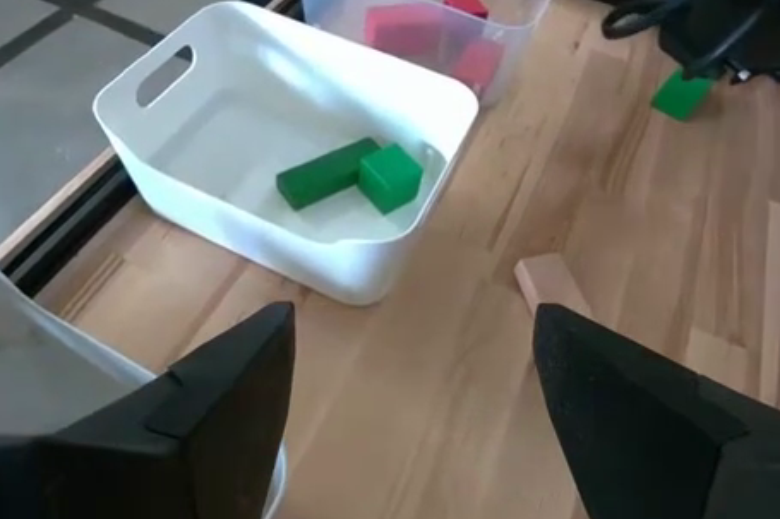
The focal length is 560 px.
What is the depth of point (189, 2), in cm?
200.9
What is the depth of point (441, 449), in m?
0.29
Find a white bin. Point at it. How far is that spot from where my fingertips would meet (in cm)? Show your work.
Where the fingertips would meet: pixel (425, 332), depth ≈ 11.0 cm
White bin: pixel (285, 125), depth ≈ 41.3 cm
Forward = object depth − fingertip depth = 41.3 − 11.0 = 30.3 cm
Right of the fingertips ≈ -7.6 cm
Down from the fingertips ≈ -10.0 cm
Straight-line distance = √(forward² + right² + down²) = √(30.3² + (-7.6)² + (-10.0)²) = 32.8 cm
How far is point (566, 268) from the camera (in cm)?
34.9
